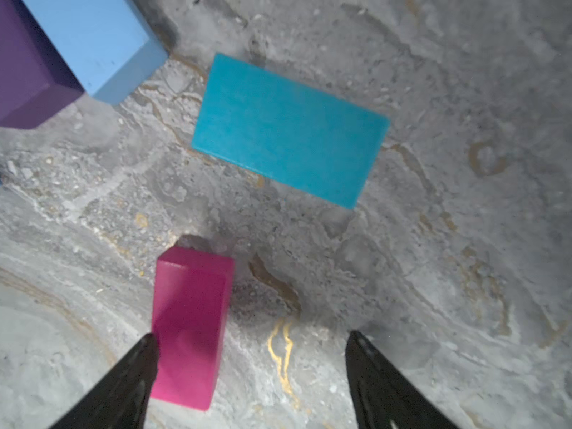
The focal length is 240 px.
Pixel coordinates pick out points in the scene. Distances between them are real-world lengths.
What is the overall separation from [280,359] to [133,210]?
0.299 ft

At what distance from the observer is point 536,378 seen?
0.396 ft

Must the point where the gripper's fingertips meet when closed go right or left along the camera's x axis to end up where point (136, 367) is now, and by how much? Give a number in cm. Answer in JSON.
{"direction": "left", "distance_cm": 3.6}

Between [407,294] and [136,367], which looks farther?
[407,294]

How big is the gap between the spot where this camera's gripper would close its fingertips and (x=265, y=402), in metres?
0.042

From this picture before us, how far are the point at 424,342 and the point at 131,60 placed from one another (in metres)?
0.154

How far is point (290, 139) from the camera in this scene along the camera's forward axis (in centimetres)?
8.1

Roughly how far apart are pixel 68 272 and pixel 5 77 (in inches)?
3.01

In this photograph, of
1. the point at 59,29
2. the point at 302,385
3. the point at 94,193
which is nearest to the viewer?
the point at 59,29

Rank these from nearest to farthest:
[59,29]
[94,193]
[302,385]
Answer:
[59,29] → [94,193] → [302,385]

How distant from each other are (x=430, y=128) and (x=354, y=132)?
1.35 inches

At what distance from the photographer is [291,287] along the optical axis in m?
0.105

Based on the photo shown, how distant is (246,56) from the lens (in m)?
0.085

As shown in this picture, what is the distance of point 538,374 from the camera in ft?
0.395

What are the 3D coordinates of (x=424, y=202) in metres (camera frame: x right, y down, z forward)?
(0.053, -0.005, 0.102)

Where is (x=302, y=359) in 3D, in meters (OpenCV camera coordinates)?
(0.007, 0.062, 0.113)

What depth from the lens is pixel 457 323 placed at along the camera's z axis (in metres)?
0.113

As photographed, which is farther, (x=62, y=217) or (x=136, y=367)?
(x=62, y=217)

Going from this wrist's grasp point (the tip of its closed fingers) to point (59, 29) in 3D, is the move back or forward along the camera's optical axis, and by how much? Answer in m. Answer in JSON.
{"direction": "back", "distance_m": 0.026}

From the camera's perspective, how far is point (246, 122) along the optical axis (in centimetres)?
7.8

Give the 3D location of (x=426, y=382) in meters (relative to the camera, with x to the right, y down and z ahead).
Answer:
(0.061, 0.070, 0.118)

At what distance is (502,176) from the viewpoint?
10.2 centimetres

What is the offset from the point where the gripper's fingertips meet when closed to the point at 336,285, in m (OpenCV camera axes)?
(0.033, -0.021, 0.010)

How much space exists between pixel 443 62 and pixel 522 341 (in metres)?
0.112

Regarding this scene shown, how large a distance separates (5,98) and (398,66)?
141 mm

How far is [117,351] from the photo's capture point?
0.358 feet
